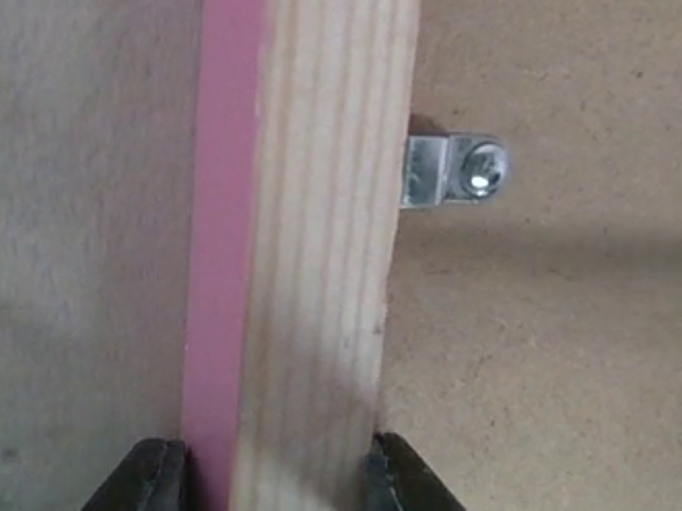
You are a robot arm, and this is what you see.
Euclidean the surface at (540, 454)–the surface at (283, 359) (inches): 2.1
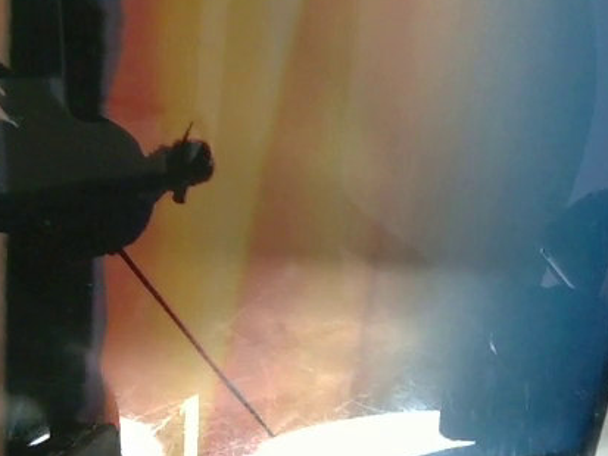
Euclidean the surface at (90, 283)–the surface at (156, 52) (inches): 1.5
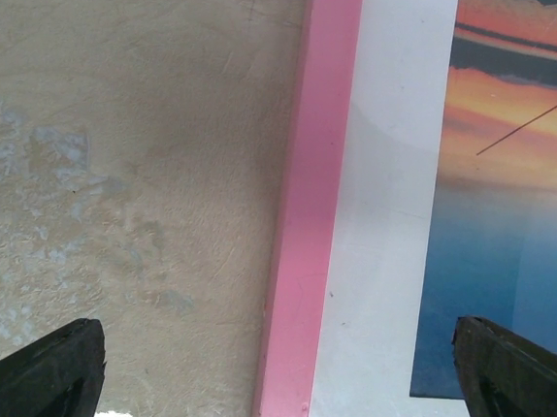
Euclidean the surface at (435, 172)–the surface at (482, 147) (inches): 1.0
